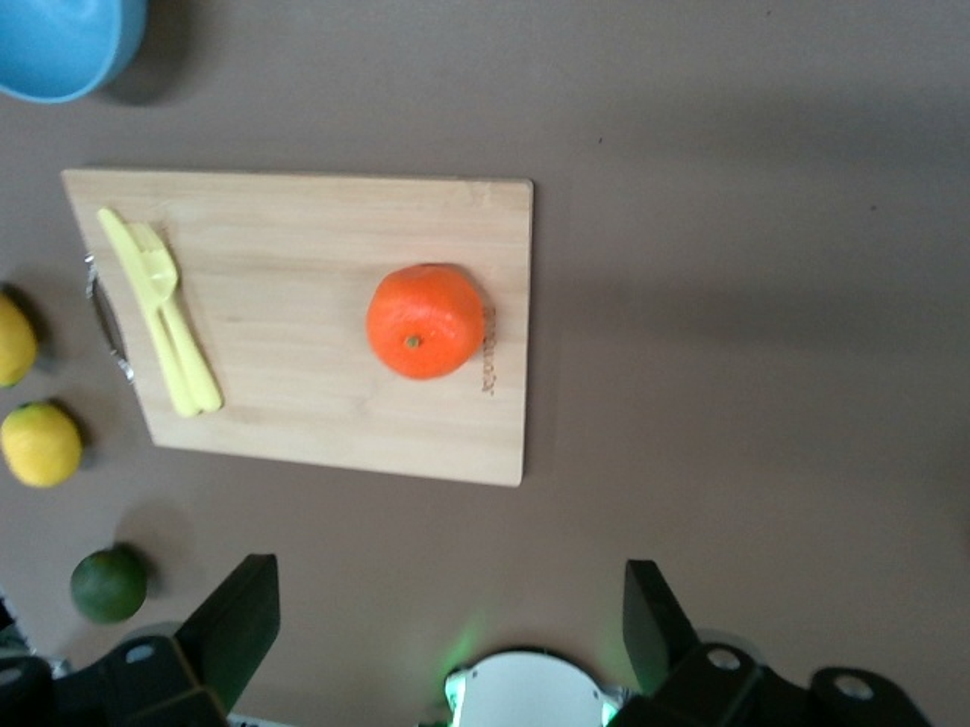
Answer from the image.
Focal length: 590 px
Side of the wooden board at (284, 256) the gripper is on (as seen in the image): right
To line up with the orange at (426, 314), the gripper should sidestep left.
